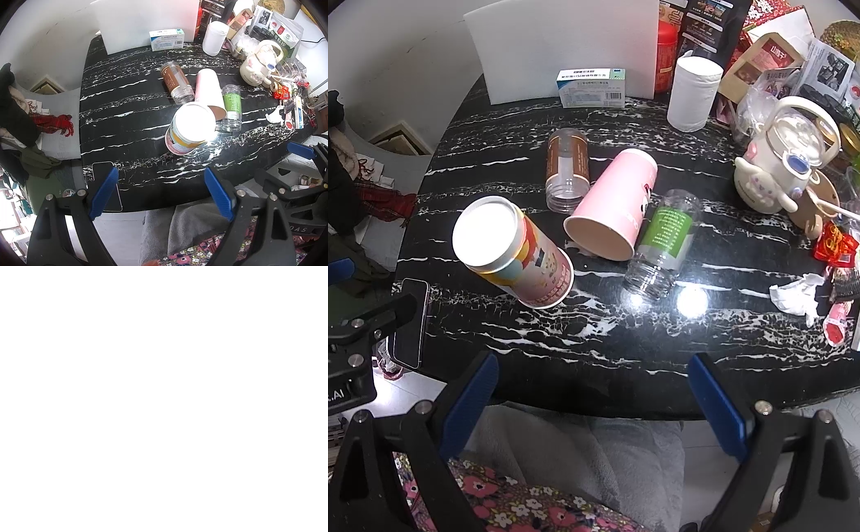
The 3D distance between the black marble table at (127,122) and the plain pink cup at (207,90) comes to 23.1 centimeters.
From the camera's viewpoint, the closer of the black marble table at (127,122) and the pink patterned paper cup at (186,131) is the pink patterned paper cup.
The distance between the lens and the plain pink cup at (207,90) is 28.3 centimeters.
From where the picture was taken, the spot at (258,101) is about 35.3 centimeters away.
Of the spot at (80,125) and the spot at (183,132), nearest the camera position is the spot at (183,132).
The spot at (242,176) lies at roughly 30.4 centimeters from the camera.
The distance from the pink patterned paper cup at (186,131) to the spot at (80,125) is 35.1 centimeters.
